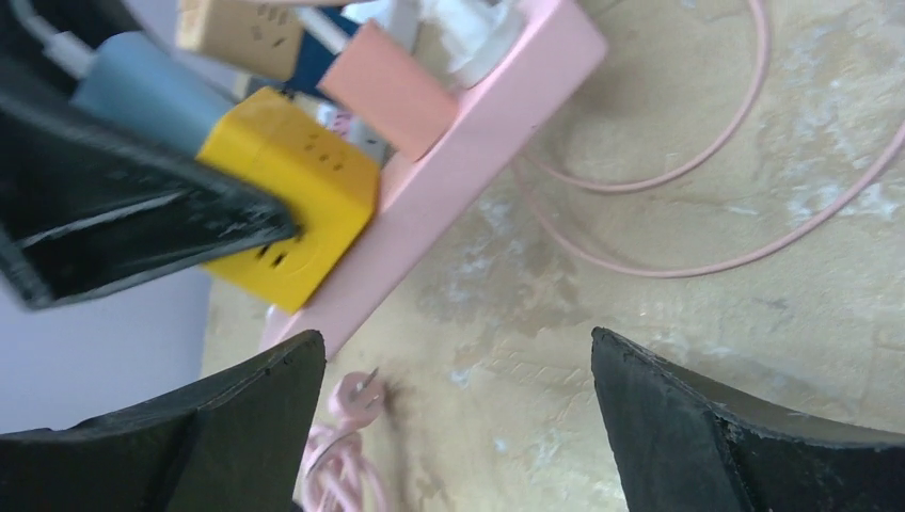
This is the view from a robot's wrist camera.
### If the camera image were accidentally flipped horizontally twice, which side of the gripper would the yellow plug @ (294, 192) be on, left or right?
Left

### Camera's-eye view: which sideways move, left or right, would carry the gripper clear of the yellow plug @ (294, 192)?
Right

